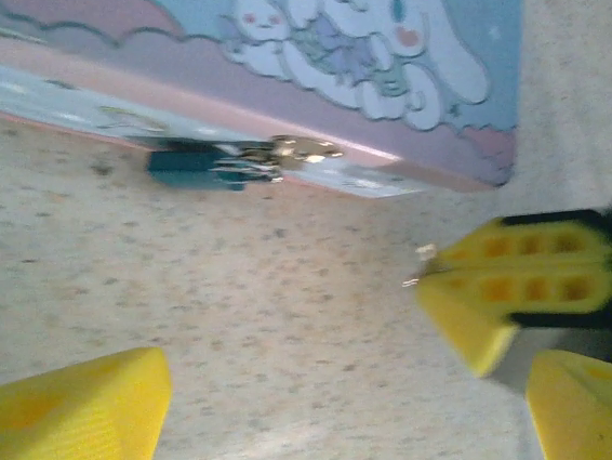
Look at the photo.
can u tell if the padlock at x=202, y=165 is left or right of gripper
left

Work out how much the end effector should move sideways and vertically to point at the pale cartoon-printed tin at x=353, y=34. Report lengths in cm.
0.1 right and 6.5 up

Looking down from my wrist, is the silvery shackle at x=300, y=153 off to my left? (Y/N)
Y

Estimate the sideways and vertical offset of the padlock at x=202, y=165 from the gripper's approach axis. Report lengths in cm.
4.8 left and 2.5 up

